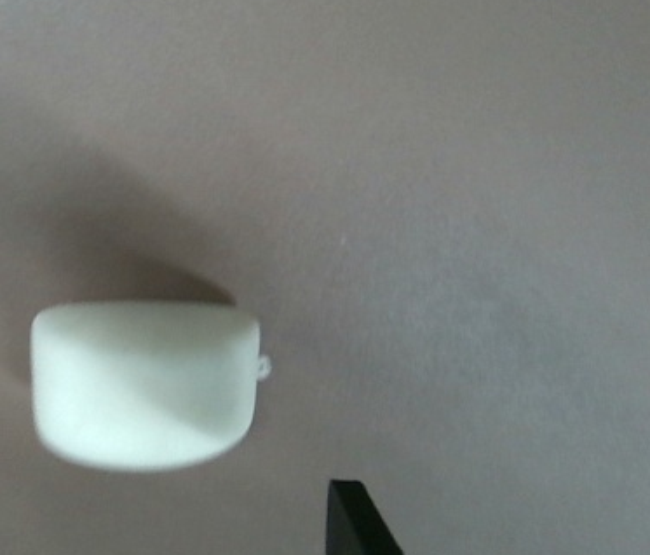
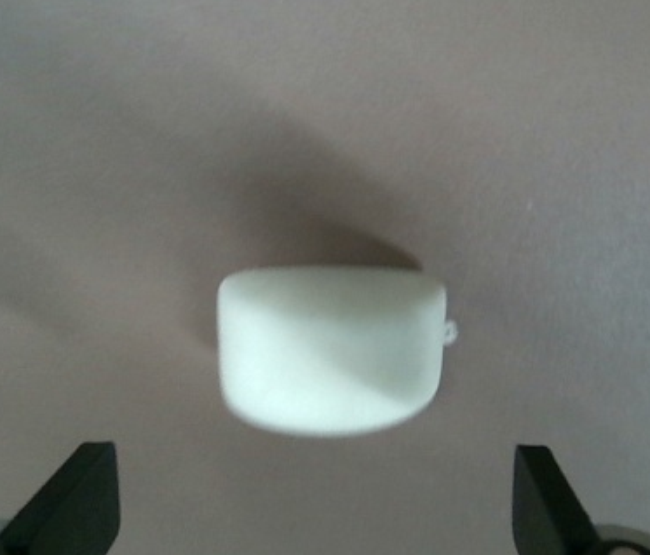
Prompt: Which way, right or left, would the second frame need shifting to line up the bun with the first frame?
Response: Left

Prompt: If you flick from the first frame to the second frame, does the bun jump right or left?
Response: Right

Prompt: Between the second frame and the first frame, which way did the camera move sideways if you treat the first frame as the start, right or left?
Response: Left

